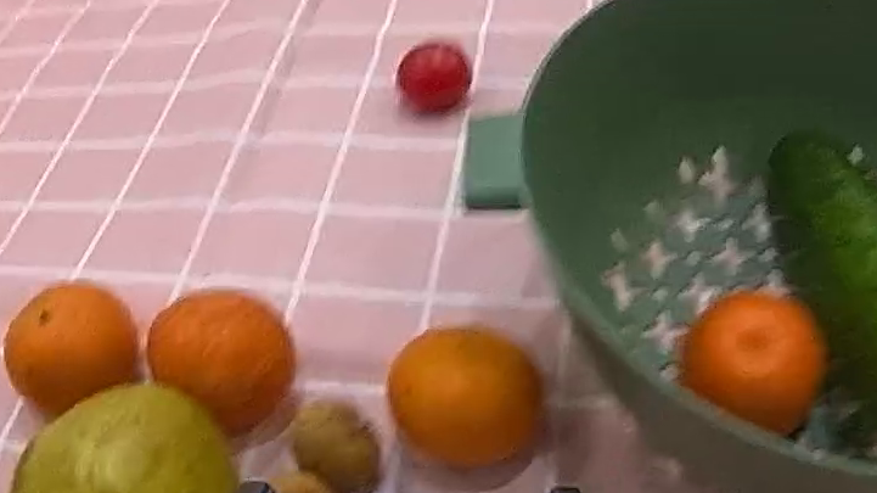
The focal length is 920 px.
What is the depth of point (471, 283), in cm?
31.4
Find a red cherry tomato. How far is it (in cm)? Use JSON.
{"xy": [434, 77], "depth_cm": 36.0}
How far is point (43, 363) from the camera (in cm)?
27.8
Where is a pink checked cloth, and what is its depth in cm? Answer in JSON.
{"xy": [151, 99], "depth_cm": 40.9}
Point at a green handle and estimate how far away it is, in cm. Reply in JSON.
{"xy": [495, 177], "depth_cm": 22.8}
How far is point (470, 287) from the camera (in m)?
0.31
